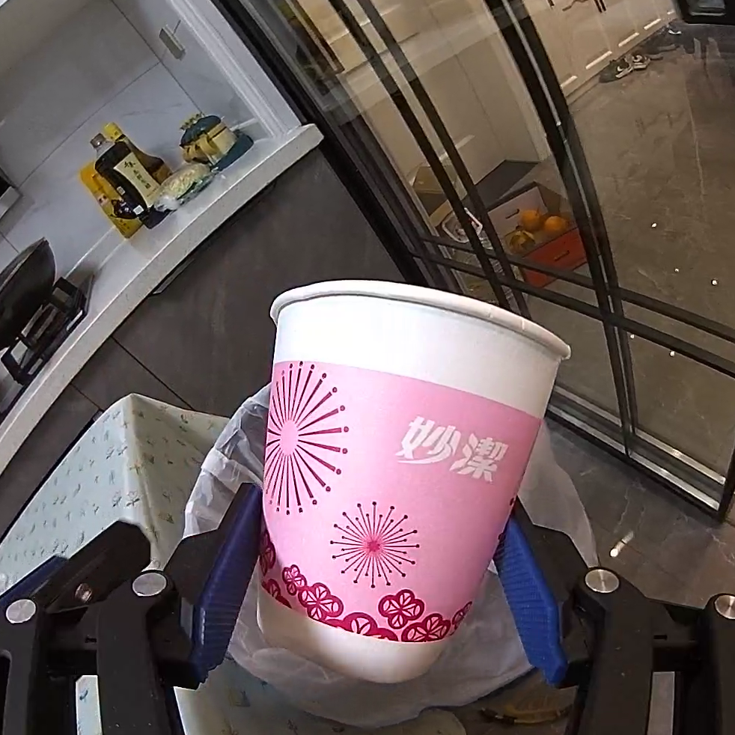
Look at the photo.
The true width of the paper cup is 5.9 cm.
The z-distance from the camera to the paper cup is 9.1 cm.
